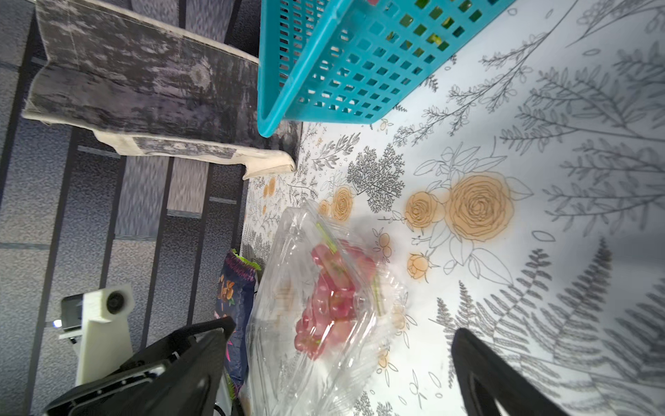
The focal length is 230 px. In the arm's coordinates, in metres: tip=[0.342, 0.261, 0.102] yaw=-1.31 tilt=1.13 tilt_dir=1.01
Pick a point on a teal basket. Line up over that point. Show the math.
Teal basket: at (347, 55)
Where the gripper would land: (459, 321)
Offset right in the image ≈ -0.006 m
Offset up in the image ≈ 0.148 m
Image right, in the arm's axes = (cos(yaw), sin(yaw)) = (cos(-1.31), sin(-1.31)) = (0.258, -0.966)
Image up, in the arm's axes = (-sin(yaw), cos(yaw)) = (0.966, 0.258)
Move = offset right · image right + offset up · image up = -0.006 · (0.258, -0.966) + 0.148 · (0.966, 0.258) = (0.141, 0.044) m
New position = tip + move = (0.342, 0.261) + (0.141, 0.044) = (0.483, 0.305) m
Length of the move = √(0.141² + 0.044²) = 0.148 m
Lined up already (within 0.02 m)? 0.148 ≥ 0.02, so no
